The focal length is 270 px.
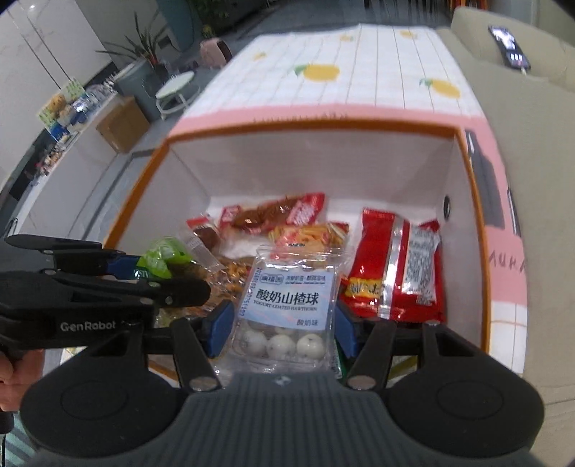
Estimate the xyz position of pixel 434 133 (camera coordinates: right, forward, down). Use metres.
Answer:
(0.120, 0.179, -0.088)

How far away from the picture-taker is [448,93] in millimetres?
353

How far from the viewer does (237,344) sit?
0.436 feet

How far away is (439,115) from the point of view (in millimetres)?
331

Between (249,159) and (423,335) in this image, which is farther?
(249,159)

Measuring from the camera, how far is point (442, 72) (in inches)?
15.34

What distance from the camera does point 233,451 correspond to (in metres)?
0.04

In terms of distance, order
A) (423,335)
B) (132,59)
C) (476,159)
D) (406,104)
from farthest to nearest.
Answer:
1. (132,59)
2. (406,104)
3. (476,159)
4. (423,335)

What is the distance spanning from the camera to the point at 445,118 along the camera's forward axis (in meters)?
0.33

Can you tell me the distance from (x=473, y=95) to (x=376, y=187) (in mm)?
330

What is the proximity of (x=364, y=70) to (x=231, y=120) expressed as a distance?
28.3cm

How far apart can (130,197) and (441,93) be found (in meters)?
0.49

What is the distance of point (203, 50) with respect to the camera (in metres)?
1.54

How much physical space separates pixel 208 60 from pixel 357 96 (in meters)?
1.79

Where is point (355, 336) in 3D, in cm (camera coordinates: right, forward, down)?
(2.7, 9.6, 3.6)

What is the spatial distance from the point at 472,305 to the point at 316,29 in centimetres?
244.8

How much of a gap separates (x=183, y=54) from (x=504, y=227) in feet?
9.45

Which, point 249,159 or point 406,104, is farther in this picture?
point 406,104

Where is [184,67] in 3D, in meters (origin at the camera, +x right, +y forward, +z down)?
(-0.838, 1.809, -1.483)

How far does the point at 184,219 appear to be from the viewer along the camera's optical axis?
0.32 meters

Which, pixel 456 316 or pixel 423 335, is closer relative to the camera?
pixel 423 335

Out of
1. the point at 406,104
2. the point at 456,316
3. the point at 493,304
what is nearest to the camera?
the point at 456,316

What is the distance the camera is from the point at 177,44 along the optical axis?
6.389 feet
